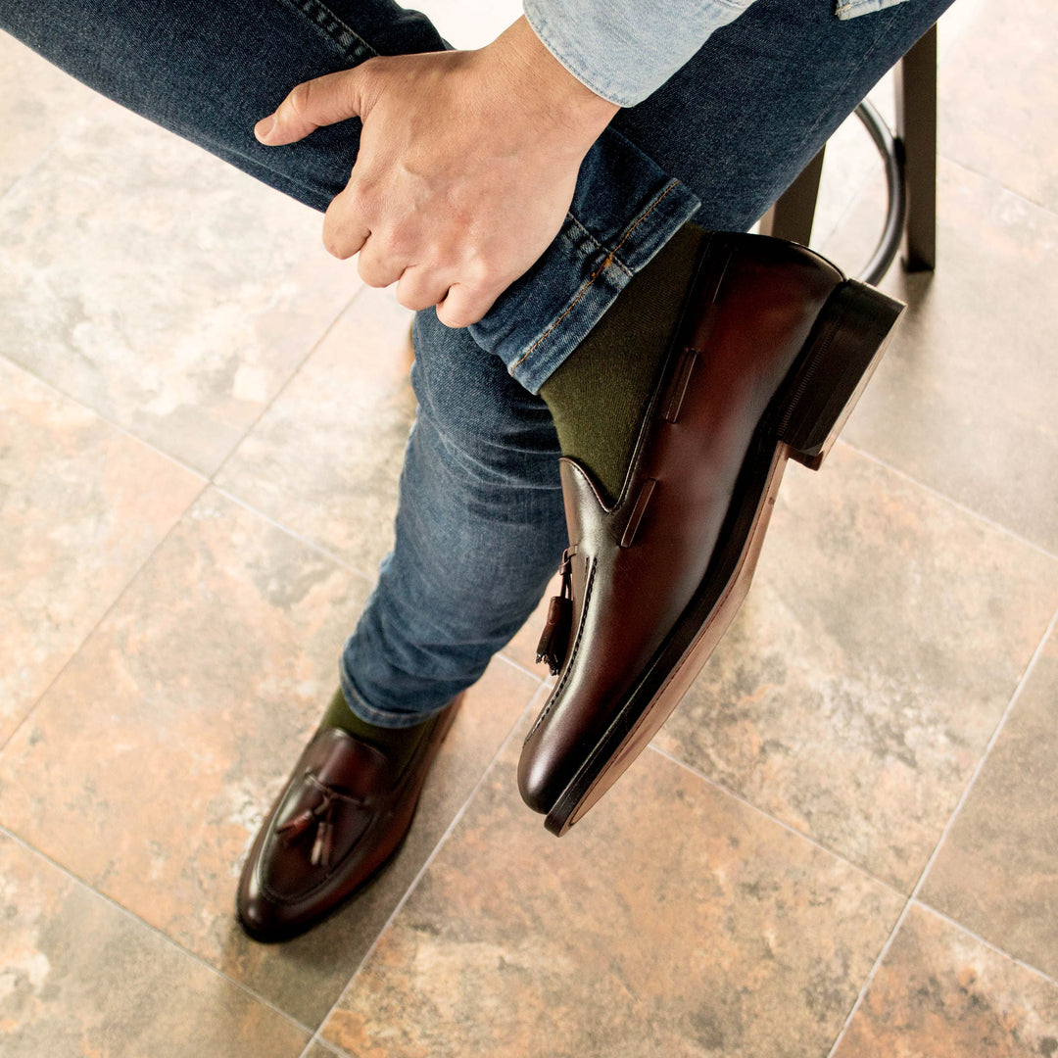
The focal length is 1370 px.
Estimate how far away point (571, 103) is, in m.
0.53
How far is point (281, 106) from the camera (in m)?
0.55
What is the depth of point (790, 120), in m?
0.58
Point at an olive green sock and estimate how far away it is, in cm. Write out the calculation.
Pixel: (620, 364)
Opposite edges: (580, 461), (686, 224)
Span in the image = √((686 - 580)² + (461 - 224)²) = 260 px
True span ≈ 11.3 cm
Distance = focal length × true span / span in the image = 1370 × 11.3 / 260 = 59.5 cm
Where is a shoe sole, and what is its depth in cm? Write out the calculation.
Pixel: (743, 525)
Opposite edges: (560, 834), (878, 292)
Span in the image = √((878 - 560)² + (834 - 292)²) = 628 px
True span ≈ 28.5 cm
Distance = focal length × true span / span in the image = 1370 × 28.5 / 628 = 62.2 cm
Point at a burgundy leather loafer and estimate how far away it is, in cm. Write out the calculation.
Pixel: (692, 504)
Opposite edges: (540, 809), (815, 255)
Span in the image = √((815 - 540)² + (809 - 255)²) = 618 px
True span ≈ 27.9 cm
Distance = focal length × true span / span in the image = 1370 × 27.9 / 618 = 61.8 cm
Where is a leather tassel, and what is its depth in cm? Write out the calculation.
Pixel: (557, 622)
Opposite edges: (552, 674), (570, 551)
Span in the image = √((570 - 552)² + (674 - 551)²) = 124 px
True span ≈ 5.9 cm
Distance = focal length × true span / span in the image = 1370 × 5.9 / 124 = 65.2 cm
